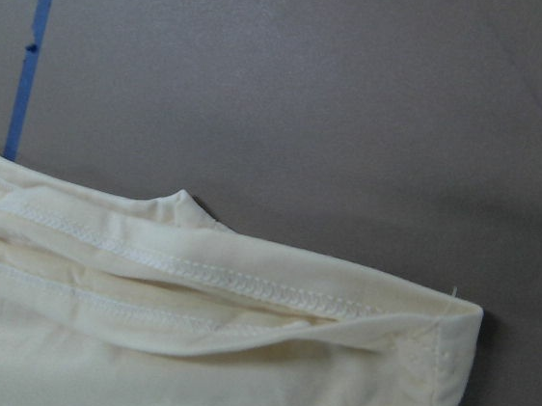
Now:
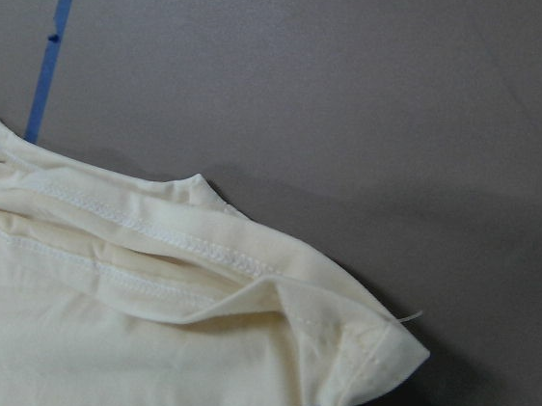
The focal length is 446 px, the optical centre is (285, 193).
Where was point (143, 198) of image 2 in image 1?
[125, 218]
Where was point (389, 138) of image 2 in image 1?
[393, 148]
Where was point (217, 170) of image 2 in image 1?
[204, 186]
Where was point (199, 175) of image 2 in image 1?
[183, 192]
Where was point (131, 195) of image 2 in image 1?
[112, 215]
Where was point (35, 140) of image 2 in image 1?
[14, 157]
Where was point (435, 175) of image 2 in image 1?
[446, 188]
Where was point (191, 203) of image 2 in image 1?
[177, 221]
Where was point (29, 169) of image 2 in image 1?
[6, 188]
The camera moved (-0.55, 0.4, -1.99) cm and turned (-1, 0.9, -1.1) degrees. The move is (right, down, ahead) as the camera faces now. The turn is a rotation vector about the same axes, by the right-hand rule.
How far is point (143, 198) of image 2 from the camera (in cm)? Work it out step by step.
Same point in image 1: (125, 218)
Lens distortion: small
With the camera's turn undone = (125, 218) rotated by (1, -0.9, 1.1) degrees = (117, 207)
Disparity in x = 117 − 143 = -26 px
Pixels from centre = 117 − 285 = -168 px
Depth = (focal length × move right − pixels from centre × move ahead) ÷ disparity = (446 × (-0.55) − (-168) × (-1.99)) ÷ (-26) = (-245.3 − 334.32) ÷ (-26) = -579.62 ÷ (-26) = 22.3 cm
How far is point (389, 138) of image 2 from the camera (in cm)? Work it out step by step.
Same point in image 1: (393, 148)
Lens distortion: small
With the camera's turn undone = (393, 148) rotated by (1, -0.9, 1.1) degrees = (387, 142)
Disparity in y = 142 − 138 = 4 px, too small to triangulate
Depth by eye ≈ 18.3 cm
